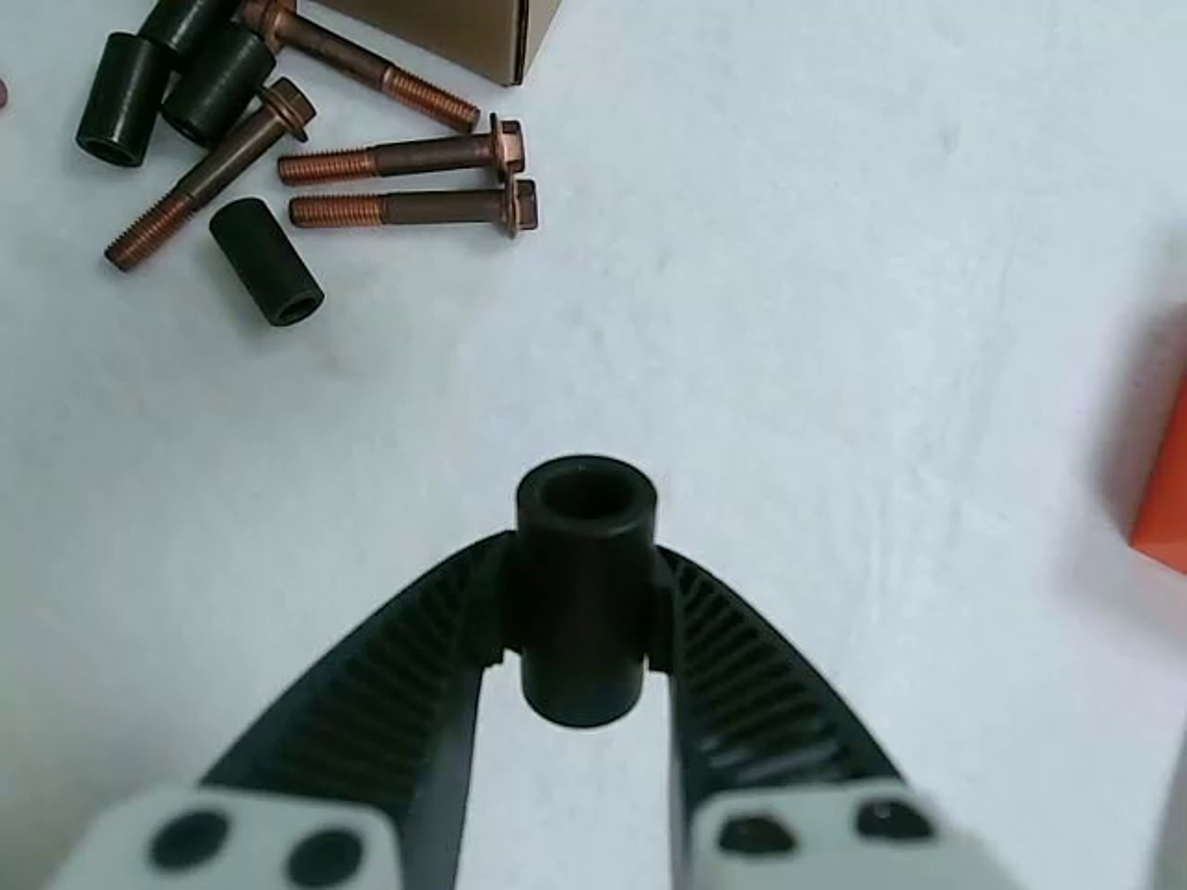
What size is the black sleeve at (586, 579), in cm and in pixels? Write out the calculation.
True size ≈ 4.5 cm
Opposite edges: (571, 727), (599, 456)
Size in pixels = √((599 - 571)² + (727 - 456)²) = 272 px
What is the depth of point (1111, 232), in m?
0.293
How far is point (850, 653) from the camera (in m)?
0.259
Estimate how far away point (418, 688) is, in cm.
10.0
